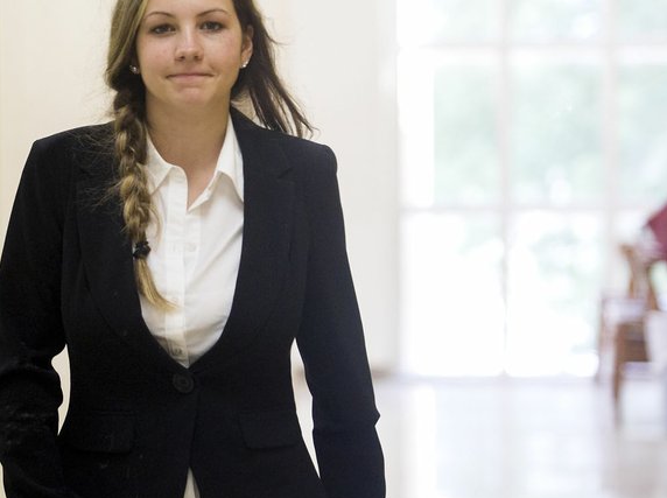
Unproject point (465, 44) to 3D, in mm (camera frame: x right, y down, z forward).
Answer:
(931, -1436, 17600)

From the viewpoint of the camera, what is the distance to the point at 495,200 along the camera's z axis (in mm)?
17633

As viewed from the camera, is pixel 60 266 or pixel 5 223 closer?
pixel 60 266

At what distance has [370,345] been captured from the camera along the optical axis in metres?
17.3

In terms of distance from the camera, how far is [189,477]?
11.0 feet

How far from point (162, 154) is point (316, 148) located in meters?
0.23

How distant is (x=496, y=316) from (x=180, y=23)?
1442 centimetres

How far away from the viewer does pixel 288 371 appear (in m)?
3.51

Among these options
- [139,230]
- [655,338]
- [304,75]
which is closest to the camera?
[139,230]

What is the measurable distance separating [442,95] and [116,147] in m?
14.4

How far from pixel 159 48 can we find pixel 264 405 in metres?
0.51

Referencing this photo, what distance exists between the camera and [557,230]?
1759cm

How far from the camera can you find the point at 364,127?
17.0 m

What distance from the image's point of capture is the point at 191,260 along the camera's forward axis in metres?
3.40

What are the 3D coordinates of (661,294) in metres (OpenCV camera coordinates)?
(2.35, 0.33, 17.89)

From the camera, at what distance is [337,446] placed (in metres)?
3.58

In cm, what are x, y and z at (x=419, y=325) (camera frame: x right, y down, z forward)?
(61, 55, 1773)

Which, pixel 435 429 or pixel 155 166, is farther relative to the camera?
pixel 435 429

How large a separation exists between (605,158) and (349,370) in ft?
46.3

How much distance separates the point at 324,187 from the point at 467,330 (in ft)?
46.2

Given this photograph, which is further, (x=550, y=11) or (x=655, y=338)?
(x=550, y=11)

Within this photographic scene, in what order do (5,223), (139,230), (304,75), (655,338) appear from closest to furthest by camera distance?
(139,230) < (5,223) < (655,338) < (304,75)

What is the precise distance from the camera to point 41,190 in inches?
132
